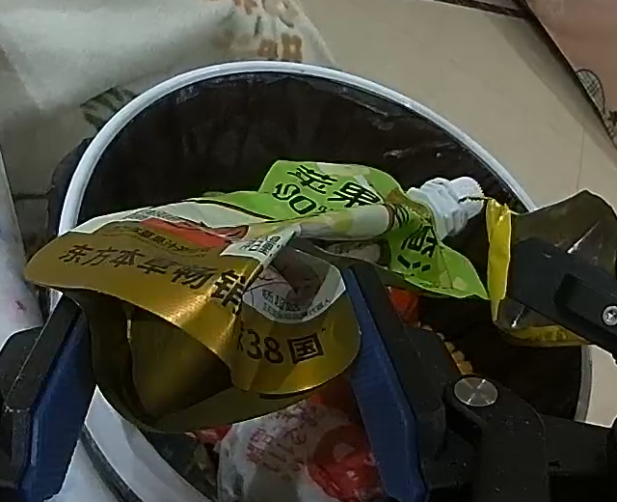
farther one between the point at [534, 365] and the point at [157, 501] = The point at [534, 365]
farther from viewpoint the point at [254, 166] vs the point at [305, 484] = The point at [254, 166]
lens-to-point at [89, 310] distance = 99mm
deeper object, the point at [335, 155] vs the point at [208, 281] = The point at [335, 155]
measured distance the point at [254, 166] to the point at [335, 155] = 38mm
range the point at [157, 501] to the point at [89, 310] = 74mm
